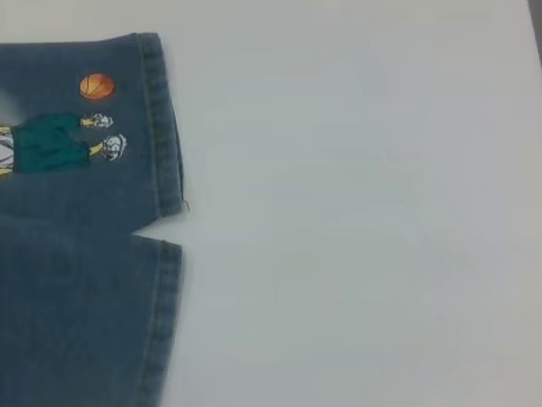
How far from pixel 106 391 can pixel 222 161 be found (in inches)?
7.95

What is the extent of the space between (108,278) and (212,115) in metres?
0.17

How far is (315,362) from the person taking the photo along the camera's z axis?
21.31 inches

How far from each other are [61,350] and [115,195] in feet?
0.43

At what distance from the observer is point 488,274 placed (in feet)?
1.90

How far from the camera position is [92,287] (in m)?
0.57

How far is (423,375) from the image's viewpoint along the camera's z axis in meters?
0.54

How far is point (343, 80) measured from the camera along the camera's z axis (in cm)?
69.0

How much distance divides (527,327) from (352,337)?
0.11 metres

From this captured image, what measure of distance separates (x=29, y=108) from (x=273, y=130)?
0.20 metres

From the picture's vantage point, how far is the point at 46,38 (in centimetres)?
72.3

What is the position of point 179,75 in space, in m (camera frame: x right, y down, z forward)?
(-0.075, -0.105, 0.696)

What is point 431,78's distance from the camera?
0.69m

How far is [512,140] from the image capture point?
2.136ft

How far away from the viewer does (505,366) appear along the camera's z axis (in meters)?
0.54

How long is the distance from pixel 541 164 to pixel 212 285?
0.26 metres

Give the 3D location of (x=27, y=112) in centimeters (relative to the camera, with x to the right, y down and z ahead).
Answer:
(-19.5, -7.3, 67.4)

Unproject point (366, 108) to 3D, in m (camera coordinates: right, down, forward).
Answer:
(0.074, -0.074, 0.672)
